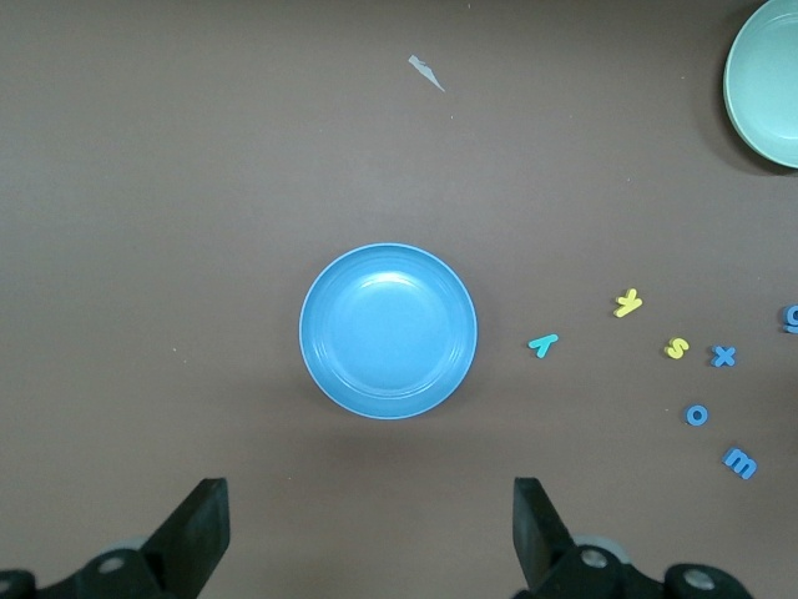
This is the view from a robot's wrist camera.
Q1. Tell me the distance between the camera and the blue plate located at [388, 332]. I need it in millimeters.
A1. Maybe 556 millimeters.

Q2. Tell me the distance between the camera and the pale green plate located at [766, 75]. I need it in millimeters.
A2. Maybe 542 millimeters.

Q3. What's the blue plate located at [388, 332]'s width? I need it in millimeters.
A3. Just about 199 millimeters.

